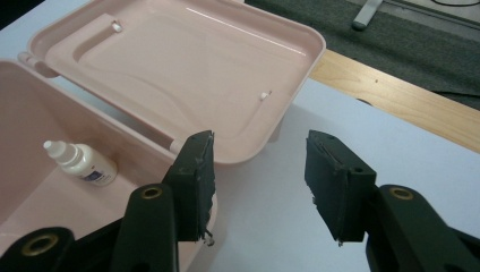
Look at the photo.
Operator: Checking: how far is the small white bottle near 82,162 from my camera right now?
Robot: about 0.223 m
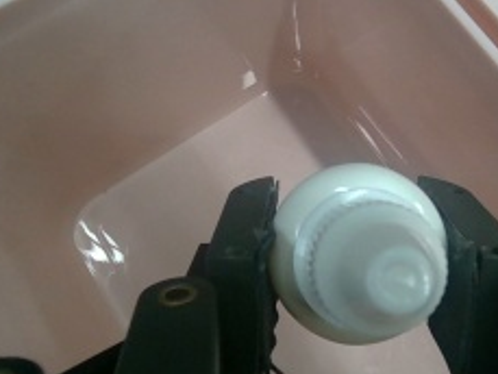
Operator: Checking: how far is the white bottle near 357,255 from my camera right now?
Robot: about 0.074 m
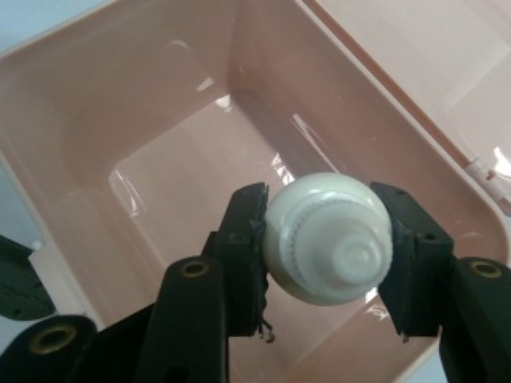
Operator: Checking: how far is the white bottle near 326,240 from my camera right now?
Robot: about 0.074 m
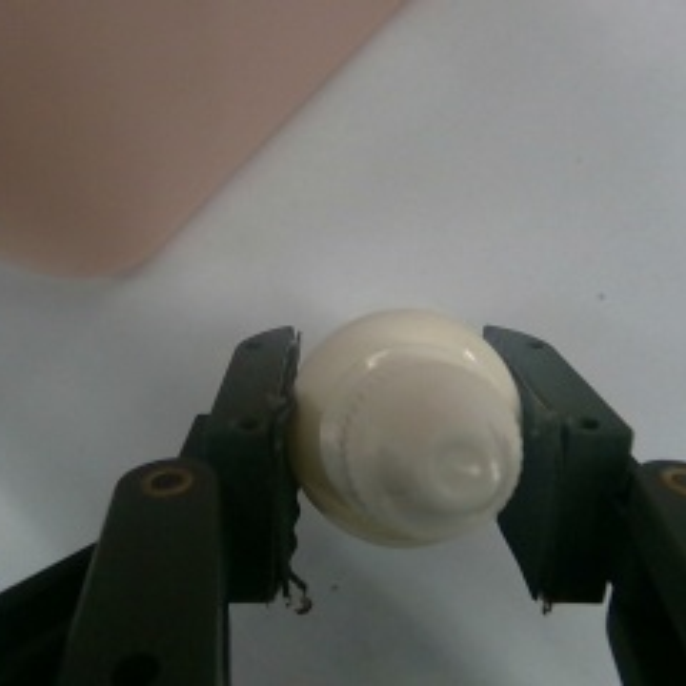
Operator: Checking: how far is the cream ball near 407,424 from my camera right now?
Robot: about 0.074 m
